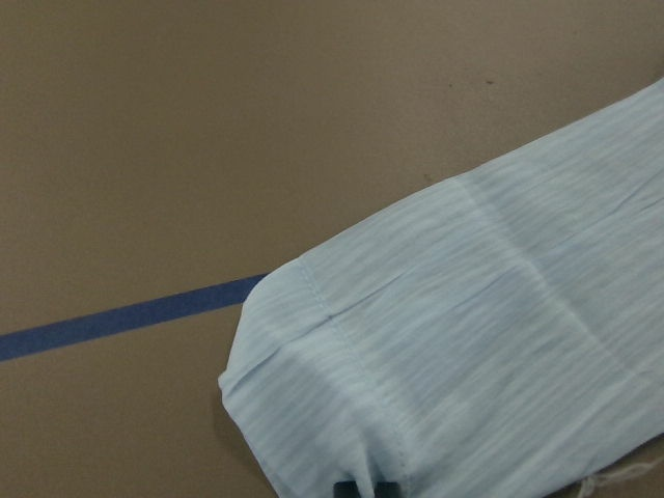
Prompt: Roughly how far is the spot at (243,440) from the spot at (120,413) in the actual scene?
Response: 43 millimeters

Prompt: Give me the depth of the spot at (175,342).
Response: 178 millimeters

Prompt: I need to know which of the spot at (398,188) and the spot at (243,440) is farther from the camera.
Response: The spot at (398,188)

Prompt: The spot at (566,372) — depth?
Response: 179 millimeters

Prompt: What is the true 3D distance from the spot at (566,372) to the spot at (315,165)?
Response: 132 millimeters

